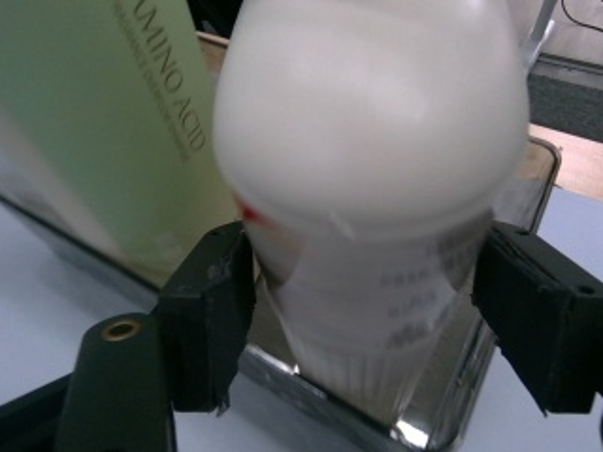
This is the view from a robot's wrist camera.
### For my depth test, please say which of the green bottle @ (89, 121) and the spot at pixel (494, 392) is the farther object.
Of the green bottle @ (89, 121) and the spot at pixel (494, 392), the one farther from the camera is the spot at pixel (494, 392).

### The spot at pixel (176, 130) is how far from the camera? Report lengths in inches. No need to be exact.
The spot at pixel (176, 130) is at a depth of 6 inches.

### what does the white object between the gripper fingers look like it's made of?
It looks like plastic.

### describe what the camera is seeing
A white bottle sits between two black gripper fingers over a shallow tray, with a pale green container printed with "AMINO ACID" beside it.

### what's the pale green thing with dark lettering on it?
a container labelled "AMINO ACID"

